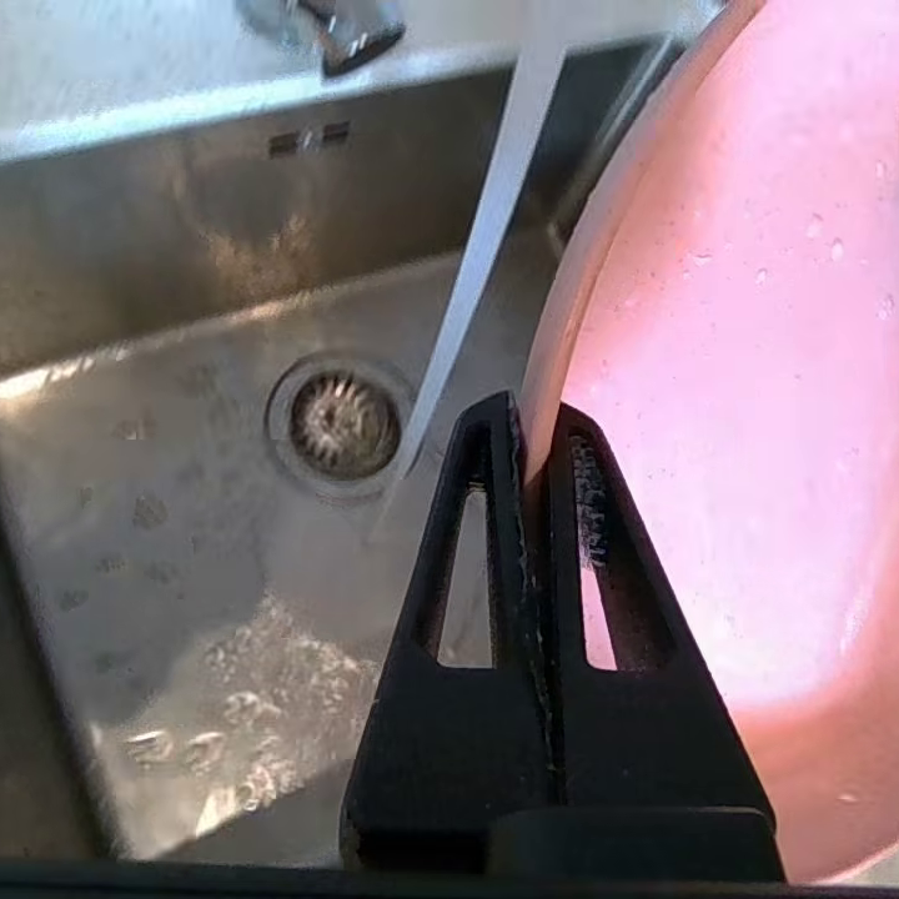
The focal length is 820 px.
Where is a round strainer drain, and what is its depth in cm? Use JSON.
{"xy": [338, 401], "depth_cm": 62.2}
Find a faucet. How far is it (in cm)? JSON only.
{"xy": [366, 39], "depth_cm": 37.2}
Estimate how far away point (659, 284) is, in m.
0.143
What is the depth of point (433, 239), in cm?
64.0
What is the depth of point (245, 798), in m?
0.513
